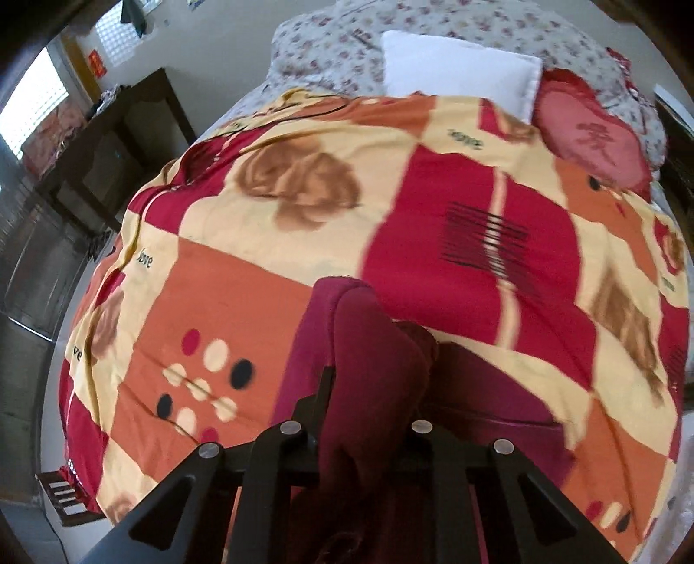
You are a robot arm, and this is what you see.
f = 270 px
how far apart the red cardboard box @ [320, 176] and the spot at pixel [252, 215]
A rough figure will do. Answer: red cardboard box not found
